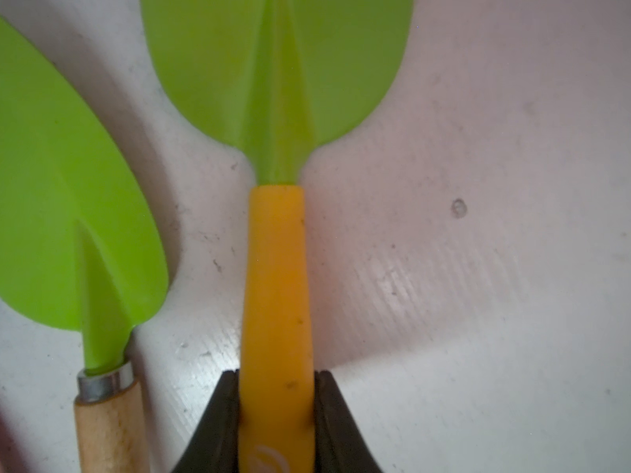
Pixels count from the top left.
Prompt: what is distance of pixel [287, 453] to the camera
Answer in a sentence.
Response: The camera is separated from pixel [287, 453] by 0.064 m.

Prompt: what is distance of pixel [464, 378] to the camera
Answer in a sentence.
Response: The camera is separated from pixel [464, 378] by 0.111 m.

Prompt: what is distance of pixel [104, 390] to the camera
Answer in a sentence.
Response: The camera is separated from pixel [104, 390] by 0.091 m.

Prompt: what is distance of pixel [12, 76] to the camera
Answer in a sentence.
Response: The camera is separated from pixel [12, 76] by 0.068 m.

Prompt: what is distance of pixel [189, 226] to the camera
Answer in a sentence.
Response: The camera is separated from pixel [189, 226] by 0.092 m.

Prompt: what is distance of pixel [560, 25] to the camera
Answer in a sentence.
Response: The camera is separated from pixel [560, 25] by 0.085 m.

